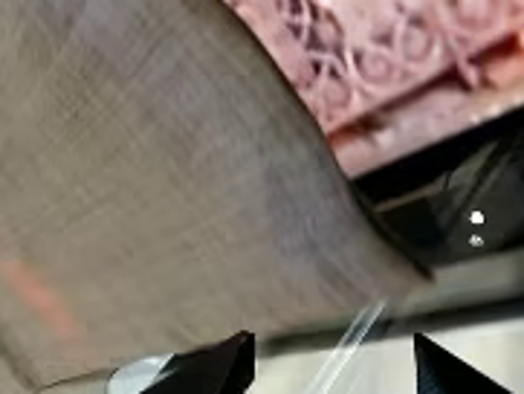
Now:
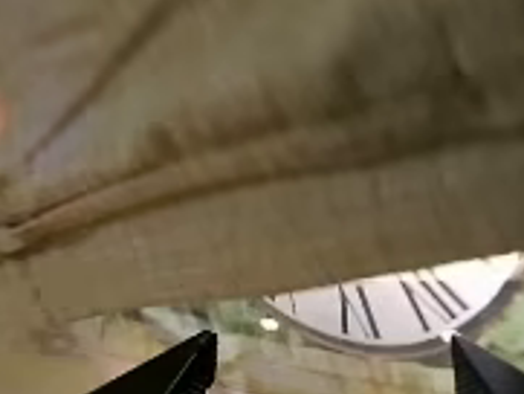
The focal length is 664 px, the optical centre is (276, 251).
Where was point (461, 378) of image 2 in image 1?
on the gripper
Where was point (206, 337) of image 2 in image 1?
on the gripper
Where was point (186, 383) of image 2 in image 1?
on the gripper
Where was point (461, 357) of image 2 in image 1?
on the gripper
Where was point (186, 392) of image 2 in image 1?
on the gripper
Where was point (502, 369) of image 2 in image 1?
on the gripper
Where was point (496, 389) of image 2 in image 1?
on the gripper
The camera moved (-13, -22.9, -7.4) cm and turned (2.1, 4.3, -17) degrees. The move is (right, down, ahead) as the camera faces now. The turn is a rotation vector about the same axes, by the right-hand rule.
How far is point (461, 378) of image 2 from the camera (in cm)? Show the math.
Same point in image 1: it moves with the camera, so can't triangulate
Depth by eye ≈ 15.4 cm
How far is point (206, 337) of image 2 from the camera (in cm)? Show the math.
Same point in image 1: it moves with the camera, so can't triangulate
Depth by eye ≈ 16.3 cm
